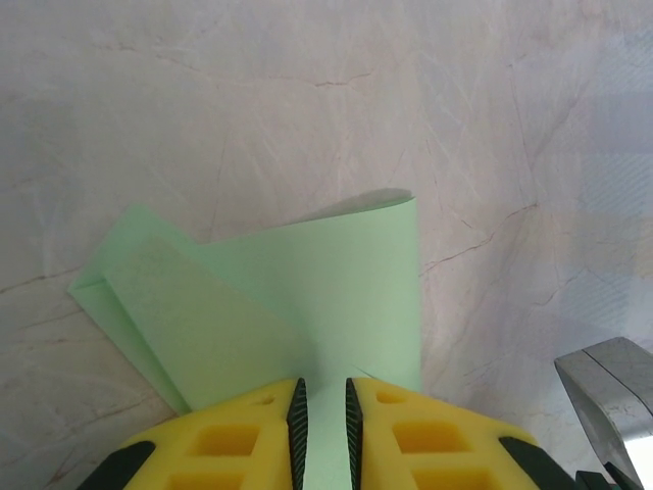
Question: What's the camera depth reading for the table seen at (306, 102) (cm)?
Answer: 8.4 cm

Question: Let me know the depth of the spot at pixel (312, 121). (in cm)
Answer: 8.6 cm

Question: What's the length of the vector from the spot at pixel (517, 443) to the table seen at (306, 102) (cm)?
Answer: 7.3 cm

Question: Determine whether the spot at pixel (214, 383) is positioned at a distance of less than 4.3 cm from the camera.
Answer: no

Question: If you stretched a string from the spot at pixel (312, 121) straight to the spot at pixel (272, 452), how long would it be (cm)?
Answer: 6.4 cm

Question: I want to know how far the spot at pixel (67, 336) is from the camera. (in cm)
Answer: 6.2 cm

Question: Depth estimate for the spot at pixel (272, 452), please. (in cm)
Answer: 6.1 cm

